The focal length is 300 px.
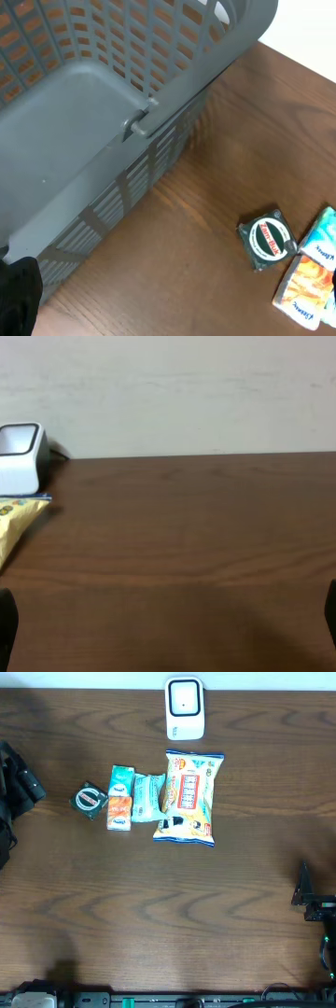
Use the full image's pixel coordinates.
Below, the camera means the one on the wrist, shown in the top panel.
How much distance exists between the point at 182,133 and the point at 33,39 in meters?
0.247

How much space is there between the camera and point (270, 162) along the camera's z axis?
459 mm

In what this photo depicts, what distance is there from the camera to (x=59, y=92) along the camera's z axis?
1.518 feet

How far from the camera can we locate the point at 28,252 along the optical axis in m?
0.140

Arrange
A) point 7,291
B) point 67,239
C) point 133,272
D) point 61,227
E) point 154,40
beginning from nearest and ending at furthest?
point 7,291 < point 61,227 < point 67,239 < point 154,40 < point 133,272

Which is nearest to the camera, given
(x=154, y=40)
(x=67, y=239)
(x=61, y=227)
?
(x=61, y=227)

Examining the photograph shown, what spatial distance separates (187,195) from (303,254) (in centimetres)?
17.5

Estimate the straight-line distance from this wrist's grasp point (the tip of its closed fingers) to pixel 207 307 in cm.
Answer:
32.4

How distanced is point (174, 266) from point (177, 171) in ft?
0.441

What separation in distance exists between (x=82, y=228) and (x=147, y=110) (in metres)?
0.129

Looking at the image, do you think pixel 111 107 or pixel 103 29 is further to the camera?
pixel 111 107

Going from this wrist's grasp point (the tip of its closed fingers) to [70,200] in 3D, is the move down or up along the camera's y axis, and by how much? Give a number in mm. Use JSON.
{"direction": "up", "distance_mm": 18}

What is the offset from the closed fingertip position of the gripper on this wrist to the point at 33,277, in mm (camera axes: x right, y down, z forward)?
(-47, 1, 3)

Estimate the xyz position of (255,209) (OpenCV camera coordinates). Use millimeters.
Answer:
(126, 60, 431)

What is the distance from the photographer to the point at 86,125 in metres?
0.446

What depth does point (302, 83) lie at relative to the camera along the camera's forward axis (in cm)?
51.7

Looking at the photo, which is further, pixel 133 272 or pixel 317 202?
pixel 317 202

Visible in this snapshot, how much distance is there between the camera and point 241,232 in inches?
15.72

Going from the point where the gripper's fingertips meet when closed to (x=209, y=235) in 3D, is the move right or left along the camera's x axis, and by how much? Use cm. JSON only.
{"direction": "right", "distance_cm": 5.3}

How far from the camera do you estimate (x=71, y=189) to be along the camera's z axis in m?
0.151

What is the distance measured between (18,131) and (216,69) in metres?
0.352

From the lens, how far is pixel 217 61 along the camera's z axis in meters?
0.178

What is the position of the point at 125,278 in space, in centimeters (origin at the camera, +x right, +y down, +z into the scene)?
(-5.4, 14.2, 39.2)

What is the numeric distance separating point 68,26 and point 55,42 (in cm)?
3.0

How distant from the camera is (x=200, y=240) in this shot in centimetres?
41.2

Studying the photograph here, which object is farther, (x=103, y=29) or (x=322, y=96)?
(x=322, y=96)

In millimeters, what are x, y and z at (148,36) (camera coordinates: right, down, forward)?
(-22, -151, 351)
